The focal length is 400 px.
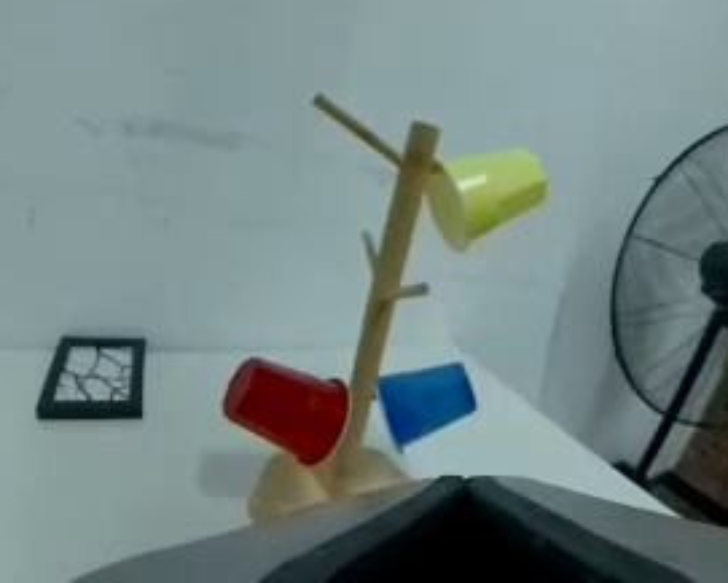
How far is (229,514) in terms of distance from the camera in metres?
0.34

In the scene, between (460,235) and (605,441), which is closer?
(460,235)

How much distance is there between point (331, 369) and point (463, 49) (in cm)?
53.6

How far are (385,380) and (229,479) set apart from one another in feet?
0.61

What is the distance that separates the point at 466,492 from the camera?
9.9 centimetres

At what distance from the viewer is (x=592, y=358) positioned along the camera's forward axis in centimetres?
106.1

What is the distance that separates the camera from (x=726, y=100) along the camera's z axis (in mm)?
938

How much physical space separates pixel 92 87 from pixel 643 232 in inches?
37.05

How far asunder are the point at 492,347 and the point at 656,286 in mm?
407

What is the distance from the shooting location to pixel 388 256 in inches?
11.36

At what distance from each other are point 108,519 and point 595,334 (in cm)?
113.1

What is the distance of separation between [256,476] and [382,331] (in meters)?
0.21

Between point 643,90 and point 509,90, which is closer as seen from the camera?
point 509,90

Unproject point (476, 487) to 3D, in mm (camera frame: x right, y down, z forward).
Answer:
(28, 52, 98)

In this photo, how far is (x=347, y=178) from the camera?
1.899 feet

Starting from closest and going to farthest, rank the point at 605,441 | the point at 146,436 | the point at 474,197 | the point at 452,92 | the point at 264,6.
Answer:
the point at 474,197, the point at 146,436, the point at 264,6, the point at 452,92, the point at 605,441

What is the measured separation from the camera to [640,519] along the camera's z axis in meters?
0.06

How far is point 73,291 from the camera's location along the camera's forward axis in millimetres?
487

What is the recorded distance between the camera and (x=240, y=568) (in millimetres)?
63

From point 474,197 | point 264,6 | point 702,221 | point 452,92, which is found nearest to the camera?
point 474,197

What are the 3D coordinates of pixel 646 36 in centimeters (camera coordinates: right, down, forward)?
(63.0, -60.8, 69.9)

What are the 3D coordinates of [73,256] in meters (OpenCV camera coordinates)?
(-0.364, -0.041, 0.474)

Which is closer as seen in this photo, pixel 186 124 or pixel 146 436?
pixel 146 436
